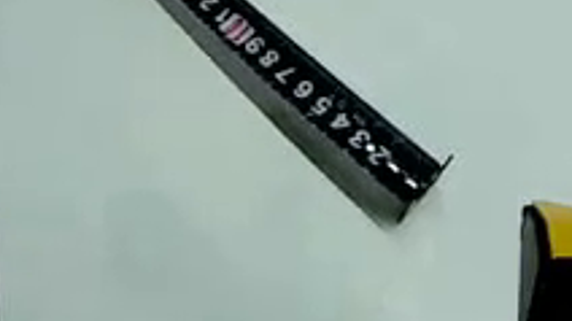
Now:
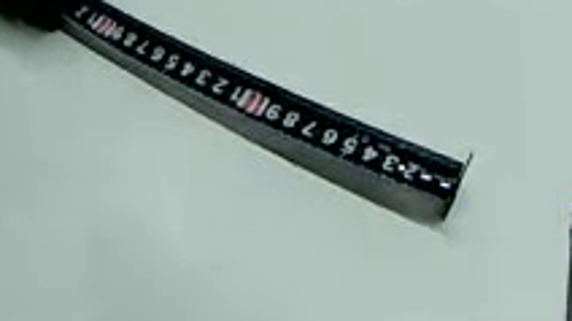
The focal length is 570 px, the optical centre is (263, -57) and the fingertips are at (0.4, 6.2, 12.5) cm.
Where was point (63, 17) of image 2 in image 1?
out of view
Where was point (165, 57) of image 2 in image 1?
out of view
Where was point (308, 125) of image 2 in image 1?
[286, 70]
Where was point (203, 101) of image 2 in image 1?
[187, 15]
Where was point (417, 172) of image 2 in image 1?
[386, 159]
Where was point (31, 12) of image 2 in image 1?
out of view
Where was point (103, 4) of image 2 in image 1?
out of view
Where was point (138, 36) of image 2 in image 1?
out of view
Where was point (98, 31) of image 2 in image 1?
out of view
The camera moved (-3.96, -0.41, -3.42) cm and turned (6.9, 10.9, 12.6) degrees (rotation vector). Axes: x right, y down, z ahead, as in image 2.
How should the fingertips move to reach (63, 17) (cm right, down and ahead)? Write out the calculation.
In image 1: out of view, so can't triangulate
Depth: about 31.3 cm
Right of the camera: about -11.5 cm
Down from the camera: about 4.3 cm
From the fingertips = (right, down, depth) - fingertips = (-11.5, 4.3, 31.3) - (0.4, 6.2, 12.5) = (-11.9, -1.9, 18.8) cm
Between the fingers? no
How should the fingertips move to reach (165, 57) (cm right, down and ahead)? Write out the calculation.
In image 1: out of view, so can't triangulate
Depth: about 28.7 cm
Right of the camera: about -5.0 cm
Down from the camera: about 5.9 cm
From the fingertips = (right, down, depth) - fingertips = (-5.0, 5.9, 28.7) - (0.4, 6.2, 12.5) = (-5.4, -0.3, 16.2) cm
Between the fingers? no
